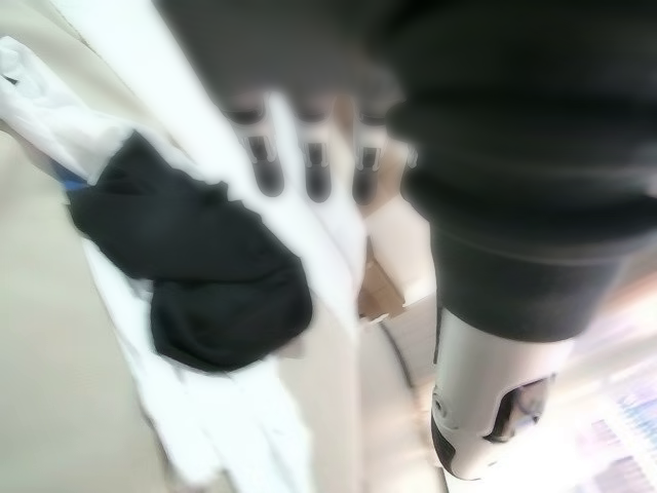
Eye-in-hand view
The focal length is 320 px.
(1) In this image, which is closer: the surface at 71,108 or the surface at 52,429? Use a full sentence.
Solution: In the depth comparison of the surface at 71,108 and the surface at 52,429, the closer one is the surface at 52,429.
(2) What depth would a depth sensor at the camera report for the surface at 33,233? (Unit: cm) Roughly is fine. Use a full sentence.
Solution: The depth at the surface at 33,233 is 27 cm.
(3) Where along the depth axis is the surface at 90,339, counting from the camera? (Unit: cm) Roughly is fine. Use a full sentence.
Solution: Looking through the camera, the surface at 90,339 is about 27 cm away.
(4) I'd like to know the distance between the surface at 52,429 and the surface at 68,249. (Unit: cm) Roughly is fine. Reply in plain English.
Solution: Straight-line distance, the surface at 52,429 to the surface at 68,249: 15 cm.
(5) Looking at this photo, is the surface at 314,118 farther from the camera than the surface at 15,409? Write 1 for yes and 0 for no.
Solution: 0
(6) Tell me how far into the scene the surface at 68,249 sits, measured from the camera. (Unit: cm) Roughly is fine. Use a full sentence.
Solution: In camera coordinates, the surface at 68,249 has a depth of 28 cm.
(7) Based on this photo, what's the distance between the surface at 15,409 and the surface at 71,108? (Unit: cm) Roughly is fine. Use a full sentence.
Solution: A string stretched from the surface at 15,409 to the surface at 71,108 would measure 31 cm.
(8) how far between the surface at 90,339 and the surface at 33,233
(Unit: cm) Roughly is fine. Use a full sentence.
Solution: The direct distance between the surface at 90,339 and the surface at 33,233 works out to 10 cm.
